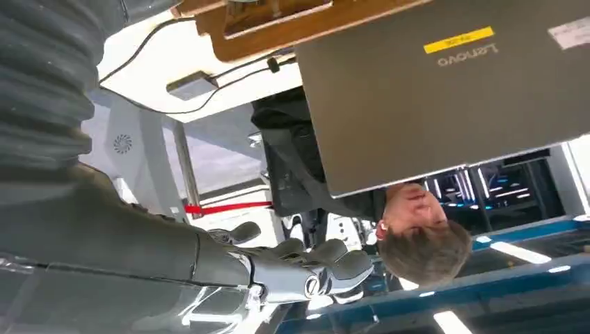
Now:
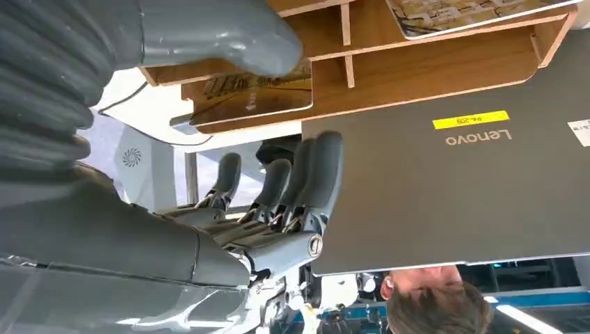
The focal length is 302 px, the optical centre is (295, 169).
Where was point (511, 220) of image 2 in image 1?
[504, 123]
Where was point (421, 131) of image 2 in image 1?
[412, 57]
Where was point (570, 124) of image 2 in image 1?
[550, 30]
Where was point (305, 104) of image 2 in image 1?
[326, 2]
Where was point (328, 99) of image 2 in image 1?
[335, 14]
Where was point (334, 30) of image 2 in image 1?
out of view
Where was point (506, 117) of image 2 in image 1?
[492, 32]
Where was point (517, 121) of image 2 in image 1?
[503, 35]
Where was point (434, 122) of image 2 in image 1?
[425, 47]
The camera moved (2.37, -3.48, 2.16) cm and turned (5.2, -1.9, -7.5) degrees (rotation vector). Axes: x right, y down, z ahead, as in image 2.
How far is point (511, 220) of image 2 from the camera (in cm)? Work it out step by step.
Match in image 1: (504, 123)
Lens distortion: small
Without the rotation = (504, 123) rotated by (-5.2, 1.9, 7.5) degrees = (520, 179)
Shift in y = 179 - 220 = -41 px
Pixels from centre = 179 - 169 = 10 px
Depth = (focal length * move down - pixels from centre * move ahead) / shift = (302 * (-3.48) - 10 * 2.16) / (-41) = (-1050.96 - 21.6) / (-41) = -1072.56 / (-41) = 26.2 cm
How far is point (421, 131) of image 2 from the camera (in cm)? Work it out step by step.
Match in image 1: (412, 57)
Lens distortion: small
Without the rotation = (412, 57) rotated by (-5.2, 1.9, 7.5) degrees = (432, 102)
Shift in y = 102 - 131 = -29 px
Pixels from centre = 102 - 169 = -67 px
Depth = (focal length * move down - pixels from centre * move ahead) / shift = (302 * (-3.48) - (-67) * 2.16) / (-29) = (-1050.96 - (-144.72)) / (-29) = -906.24 / (-29) = 31.2 cm
